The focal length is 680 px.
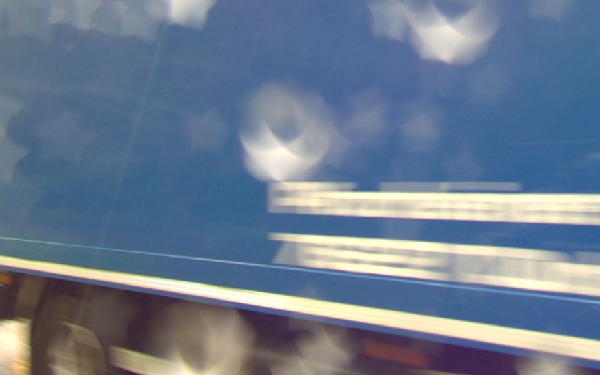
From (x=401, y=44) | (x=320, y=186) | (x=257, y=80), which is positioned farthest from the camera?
(x=257, y=80)

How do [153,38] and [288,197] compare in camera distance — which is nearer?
[288,197]

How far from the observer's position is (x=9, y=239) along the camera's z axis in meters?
4.44

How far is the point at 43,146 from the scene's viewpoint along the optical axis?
409 centimetres

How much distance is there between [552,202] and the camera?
189 cm

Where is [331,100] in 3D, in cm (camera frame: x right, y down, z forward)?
(12, -31, 253)

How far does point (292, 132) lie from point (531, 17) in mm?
1072

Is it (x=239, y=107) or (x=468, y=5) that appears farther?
(x=239, y=107)

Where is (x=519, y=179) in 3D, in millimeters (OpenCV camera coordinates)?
(650, -21, 1963)

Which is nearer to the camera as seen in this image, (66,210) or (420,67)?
(420,67)

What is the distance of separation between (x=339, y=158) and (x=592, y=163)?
931 millimetres

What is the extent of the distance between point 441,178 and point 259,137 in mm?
901

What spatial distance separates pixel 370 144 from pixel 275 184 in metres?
0.46

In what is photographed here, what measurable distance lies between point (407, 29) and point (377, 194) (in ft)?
1.82

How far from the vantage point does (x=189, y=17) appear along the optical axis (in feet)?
10.2

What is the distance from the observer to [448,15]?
2.14 m

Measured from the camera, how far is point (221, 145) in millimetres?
3042

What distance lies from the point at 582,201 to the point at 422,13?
79 centimetres

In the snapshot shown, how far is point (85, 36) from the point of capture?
3.74 metres

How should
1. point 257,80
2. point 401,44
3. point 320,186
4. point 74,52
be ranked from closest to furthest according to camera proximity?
point 401,44
point 320,186
point 257,80
point 74,52

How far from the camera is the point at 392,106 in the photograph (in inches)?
90.8

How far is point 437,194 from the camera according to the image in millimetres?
2269

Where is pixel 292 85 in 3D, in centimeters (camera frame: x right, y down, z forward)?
(-3, -39, 268)
